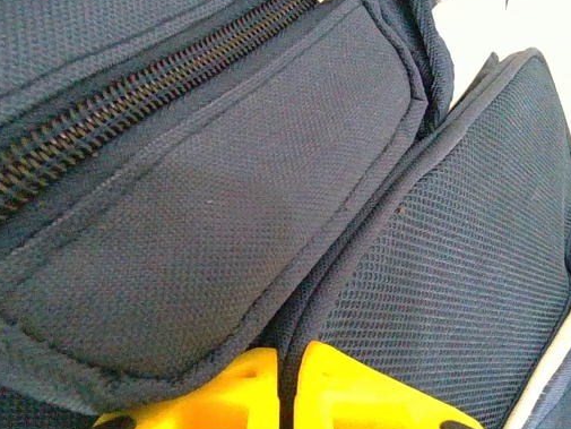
Question: What's the depth to the closed zipper located at (93,123)? A rough figure will do.
Answer: Approximately 0.08m

Question: Which is nearer to the camera, would you say: the spot at (139,108) or the spot at (519,370)?
Answer: The spot at (139,108)

Question: Please compute the straight-line distance between the closed zipper located at (93,123) and the spot at (458,368). A rough figure will do.
Answer: Approximately 0.12m

Question: From the camera, how far is the spot at (413,67)? A rough figure will do.
Answer: Approximately 0.13m

Question: How far does the spot at (413,67) sit from the spot at (215,34)? A rough figure will do.
Answer: Approximately 0.07m

Question: When you look at this photo, can you tell me which of the two, the spot at (458,368) or the spot at (215,34), is positioned farther away from the camera that took it?
Answer: The spot at (458,368)

Question: Estimate the distance from the camera to the spot at (115,69). A rough figure will do.
Answer: Approximately 0.08m

